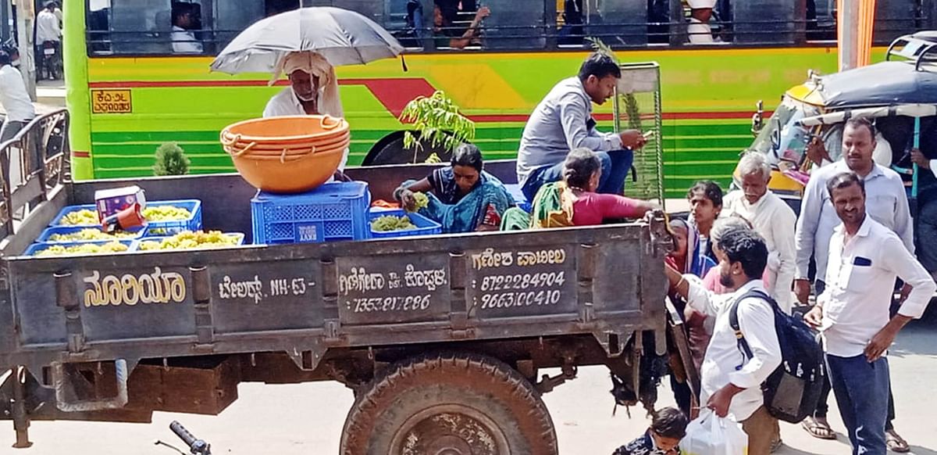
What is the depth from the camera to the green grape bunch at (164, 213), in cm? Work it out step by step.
Opposite edges: (143, 213), (191, 213)
Actual span parallel to the image plane ≈ 24.8 cm
Span in pixels = 191 − 143 = 48 px
Focal length ≈ 1180 px
Depth = focal length × actual span / span in pixels = 1180 × 24.8 / 48 = 609.7 cm
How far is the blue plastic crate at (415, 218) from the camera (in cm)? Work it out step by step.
Opposite edges: (370, 224), (440, 224)
Actual span parallel to the image plane ≈ 34.2 cm
Span in pixels = 440 − 370 = 70 px
Depth = focal length × actual span / span in pixels = 1180 × 34.2 / 70 = 576.5 cm
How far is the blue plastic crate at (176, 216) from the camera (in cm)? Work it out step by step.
Opposite edges: (146, 219), (202, 216)
Actual span parallel to the image plane ≈ 28.0 cm
Span in pixels = √((202 − 146)² + (219 − 216)²) = 56 px
Depth = focal length × actual span / span in pixels = 1180 × 28.0 / 56 = 590.0 cm
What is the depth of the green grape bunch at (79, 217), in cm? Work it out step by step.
Opposite edges: (59, 221), (99, 221)
Actual span parallel to the image plane ≈ 20.6 cm
Span in pixels = 99 − 59 = 40 px
Depth = focal length × actual span / span in pixels = 1180 × 20.6 / 40 = 607.7 cm
